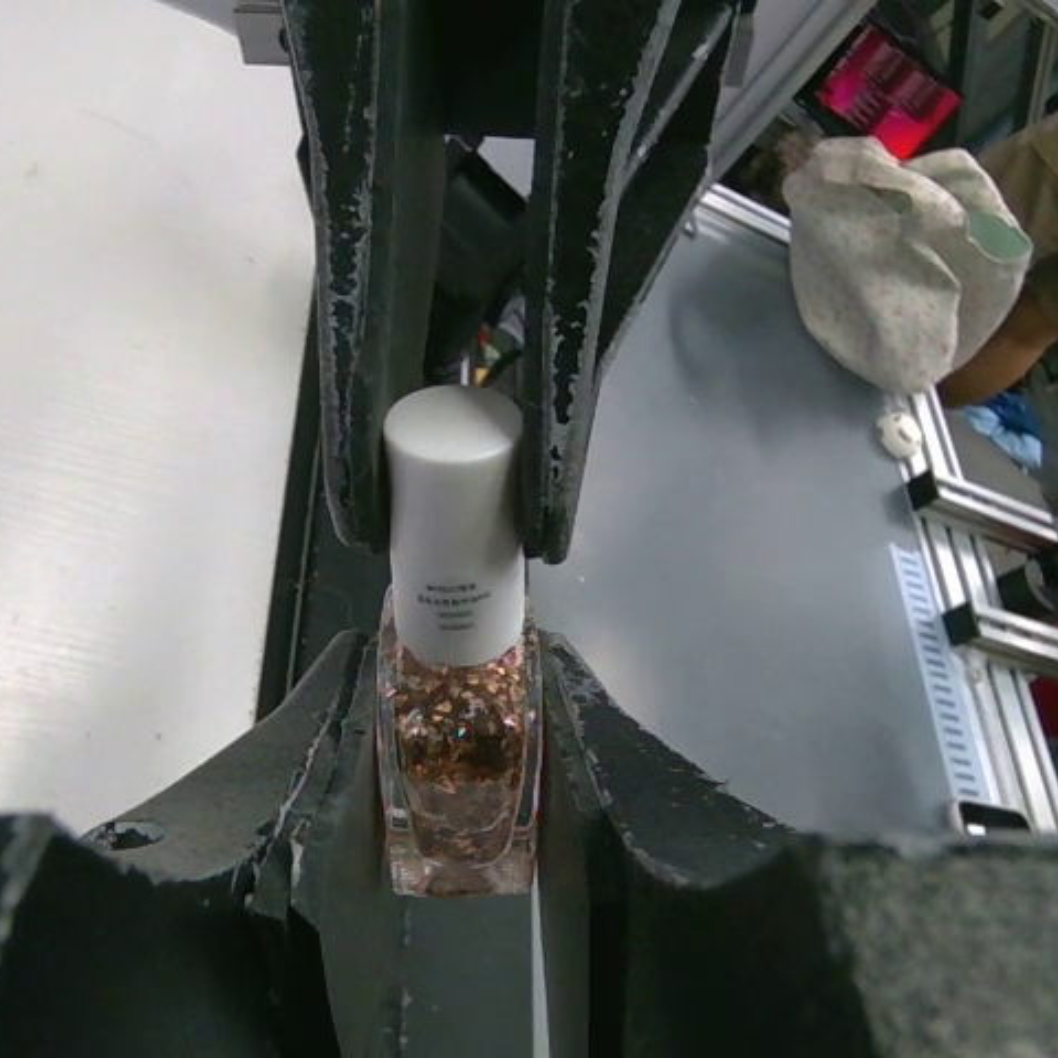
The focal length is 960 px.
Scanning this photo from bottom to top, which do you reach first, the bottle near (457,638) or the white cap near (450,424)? The bottle.
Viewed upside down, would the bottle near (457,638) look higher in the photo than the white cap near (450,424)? Yes.
